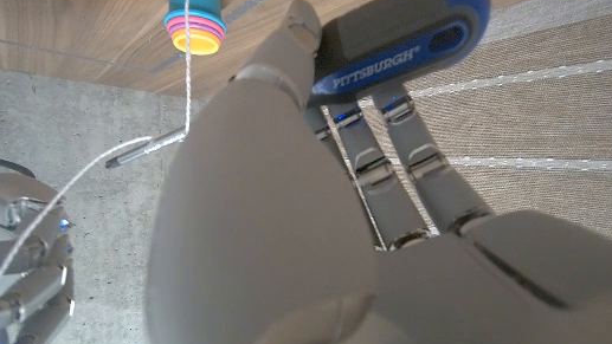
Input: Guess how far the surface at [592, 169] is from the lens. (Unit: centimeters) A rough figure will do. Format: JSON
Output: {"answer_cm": 34}
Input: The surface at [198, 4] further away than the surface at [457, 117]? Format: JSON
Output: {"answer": false}
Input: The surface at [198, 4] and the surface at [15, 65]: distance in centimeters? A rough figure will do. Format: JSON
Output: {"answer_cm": 62}
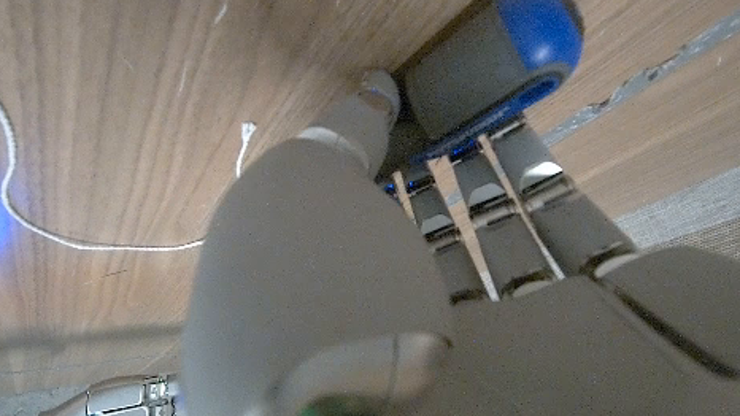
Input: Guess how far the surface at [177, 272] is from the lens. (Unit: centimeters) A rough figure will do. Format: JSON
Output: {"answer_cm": 24}
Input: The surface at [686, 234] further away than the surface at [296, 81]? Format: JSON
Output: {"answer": true}
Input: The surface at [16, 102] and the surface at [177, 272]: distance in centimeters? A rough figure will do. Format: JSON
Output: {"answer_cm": 16}
